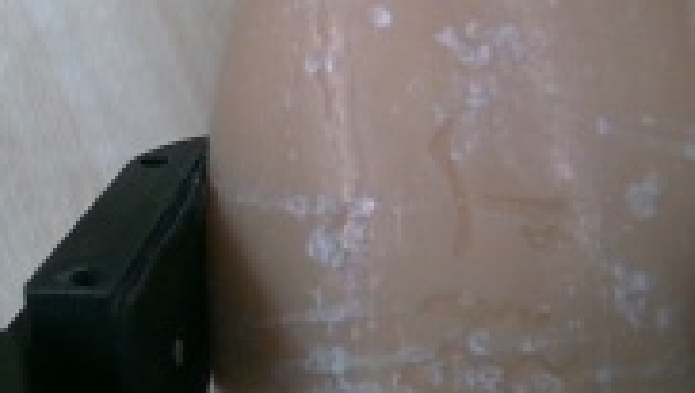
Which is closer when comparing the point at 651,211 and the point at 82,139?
the point at 651,211

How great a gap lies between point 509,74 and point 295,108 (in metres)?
0.020

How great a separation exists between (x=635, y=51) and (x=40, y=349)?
5.8 cm

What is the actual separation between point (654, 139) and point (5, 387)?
0.058 meters

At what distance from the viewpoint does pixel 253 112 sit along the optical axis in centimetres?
8.0

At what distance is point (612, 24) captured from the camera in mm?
75

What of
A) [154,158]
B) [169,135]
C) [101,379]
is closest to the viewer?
[101,379]

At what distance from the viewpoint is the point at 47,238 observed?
0.432ft

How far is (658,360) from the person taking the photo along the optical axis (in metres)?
0.075

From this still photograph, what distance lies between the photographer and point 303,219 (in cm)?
7.6

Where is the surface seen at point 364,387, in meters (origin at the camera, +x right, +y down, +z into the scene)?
(0.002, 0.017, 0.074)

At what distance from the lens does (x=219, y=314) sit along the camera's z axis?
8.5 cm

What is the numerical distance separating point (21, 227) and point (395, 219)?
0.080m

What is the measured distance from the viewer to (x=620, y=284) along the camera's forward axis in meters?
0.073

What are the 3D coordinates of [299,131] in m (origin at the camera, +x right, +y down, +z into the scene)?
(-0.004, -0.006, 0.076)

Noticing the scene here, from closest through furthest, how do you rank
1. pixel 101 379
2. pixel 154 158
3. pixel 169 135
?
1. pixel 101 379
2. pixel 154 158
3. pixel 169 135

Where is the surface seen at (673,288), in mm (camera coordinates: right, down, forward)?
(30, 8, 76)

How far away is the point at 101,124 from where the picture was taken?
0.131 m

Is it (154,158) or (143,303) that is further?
(154,158)

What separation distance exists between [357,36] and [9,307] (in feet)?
0.277

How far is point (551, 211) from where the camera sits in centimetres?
7.2

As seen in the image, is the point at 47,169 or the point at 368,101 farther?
the point at 47,169
